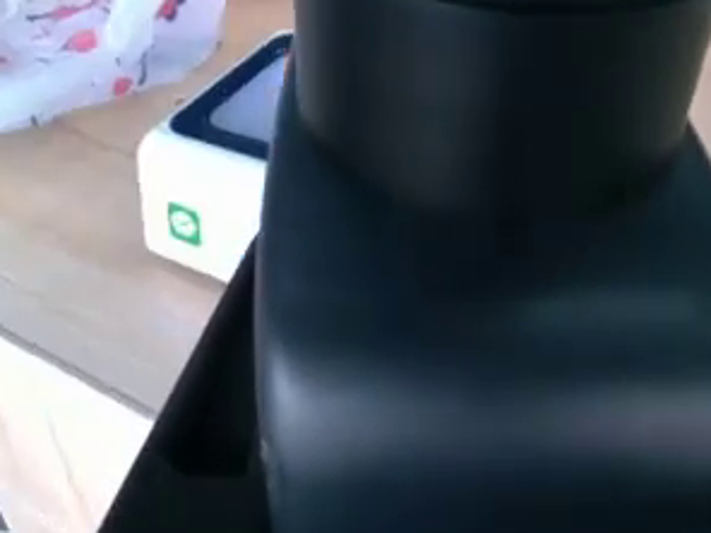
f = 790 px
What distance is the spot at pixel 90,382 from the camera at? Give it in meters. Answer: approximately 0.313 meters
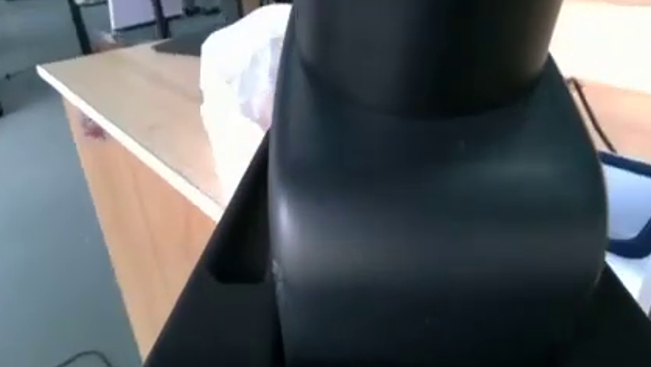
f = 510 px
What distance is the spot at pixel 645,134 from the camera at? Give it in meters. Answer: approximately 0.524 meters
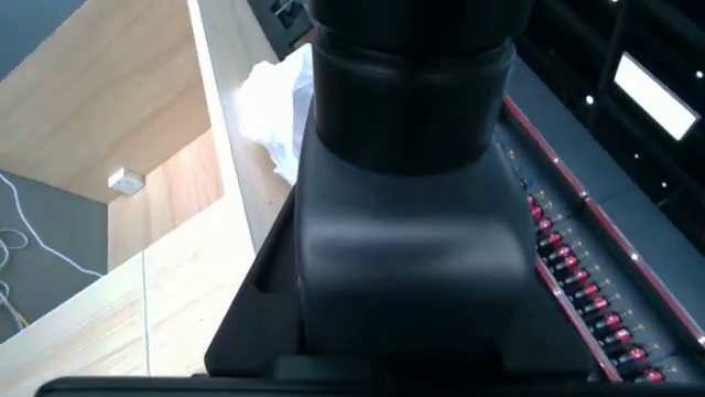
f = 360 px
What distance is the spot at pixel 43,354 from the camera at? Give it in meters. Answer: approximately 0.444 meters
